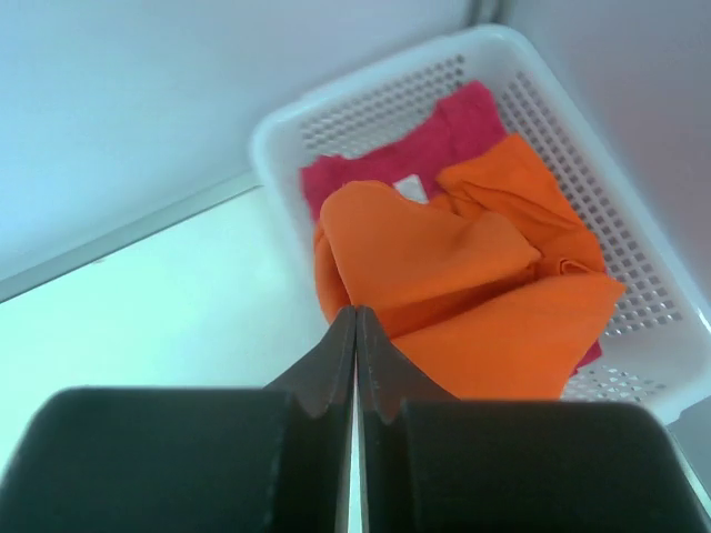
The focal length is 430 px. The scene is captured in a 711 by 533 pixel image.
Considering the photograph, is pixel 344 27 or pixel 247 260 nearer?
pixel 344 27

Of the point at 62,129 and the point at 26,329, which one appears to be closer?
the point at 62,129

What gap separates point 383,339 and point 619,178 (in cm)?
32.3

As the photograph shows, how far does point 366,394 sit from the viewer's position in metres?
0.079

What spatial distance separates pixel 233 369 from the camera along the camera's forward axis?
0.430m

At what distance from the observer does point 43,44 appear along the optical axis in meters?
0.258

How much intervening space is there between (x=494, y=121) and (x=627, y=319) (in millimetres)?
221

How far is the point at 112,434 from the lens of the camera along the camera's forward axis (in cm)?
3.2

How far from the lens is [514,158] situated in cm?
39.8

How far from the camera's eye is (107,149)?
1.170ft

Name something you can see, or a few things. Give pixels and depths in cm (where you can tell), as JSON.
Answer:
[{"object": "magenta-pink t-shirt", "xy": [451, 122], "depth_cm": 43.1}, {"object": "small white label", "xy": [411, 189]}]

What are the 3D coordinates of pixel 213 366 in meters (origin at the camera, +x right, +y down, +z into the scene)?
(-0.143, 0.095, 0.432)

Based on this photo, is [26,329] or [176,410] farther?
[26,329]

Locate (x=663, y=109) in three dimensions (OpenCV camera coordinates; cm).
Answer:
(20.9, -11.1, 29.2)

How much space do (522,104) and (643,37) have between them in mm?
128

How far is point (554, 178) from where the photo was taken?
394mm

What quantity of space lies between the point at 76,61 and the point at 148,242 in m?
0.224

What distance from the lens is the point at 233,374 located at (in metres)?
0.428
